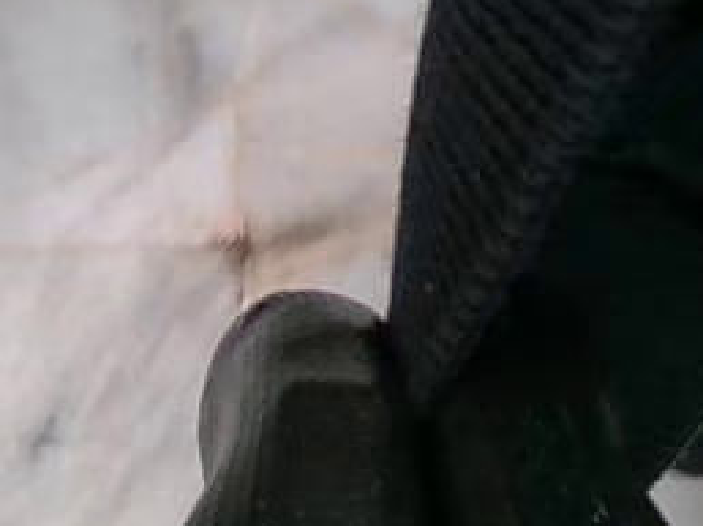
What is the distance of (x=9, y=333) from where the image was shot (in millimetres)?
867

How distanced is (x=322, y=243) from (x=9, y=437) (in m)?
0.283

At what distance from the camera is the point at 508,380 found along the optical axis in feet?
0.230

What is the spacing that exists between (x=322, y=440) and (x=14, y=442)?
0.822 metres

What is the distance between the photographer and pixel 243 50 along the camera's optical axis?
3.013 feet

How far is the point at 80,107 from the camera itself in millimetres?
929

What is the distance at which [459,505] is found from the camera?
63 millimetres

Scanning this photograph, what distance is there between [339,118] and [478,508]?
82.4cm

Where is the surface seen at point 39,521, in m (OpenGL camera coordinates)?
(-0.232, -0.192, -0.810)

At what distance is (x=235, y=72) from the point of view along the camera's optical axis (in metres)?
0.912

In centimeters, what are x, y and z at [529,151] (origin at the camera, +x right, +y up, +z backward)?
(1.0, 0.6, -6.5)

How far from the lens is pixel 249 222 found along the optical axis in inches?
33.81

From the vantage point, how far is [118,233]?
87.8 centimetres

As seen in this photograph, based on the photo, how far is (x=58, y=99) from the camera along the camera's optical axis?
93.7 centimetres

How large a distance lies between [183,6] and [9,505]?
43.8 centimetres

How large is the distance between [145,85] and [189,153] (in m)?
0.080

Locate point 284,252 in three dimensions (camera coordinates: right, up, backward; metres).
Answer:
(-0.051, 0.008, -0.843)
